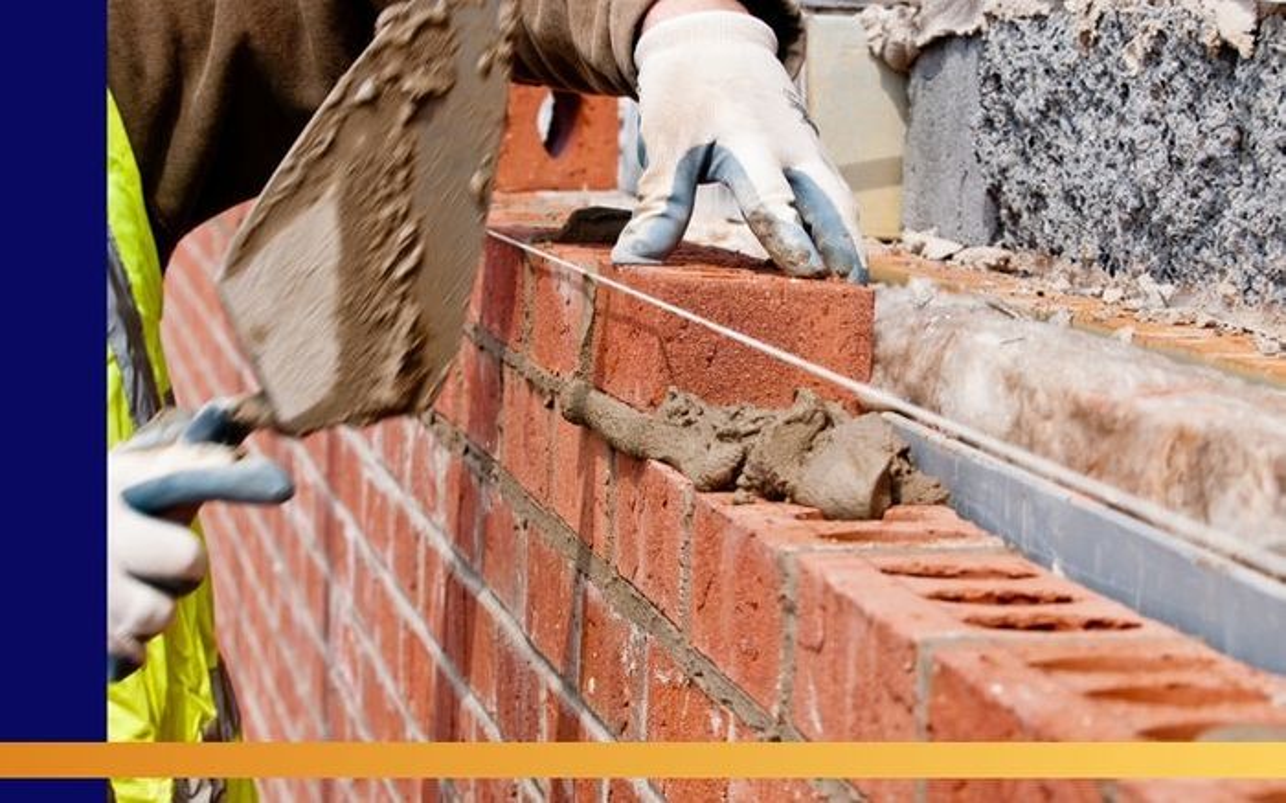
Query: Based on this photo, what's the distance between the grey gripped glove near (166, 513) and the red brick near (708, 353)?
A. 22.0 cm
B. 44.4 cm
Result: A. 22.0 cm
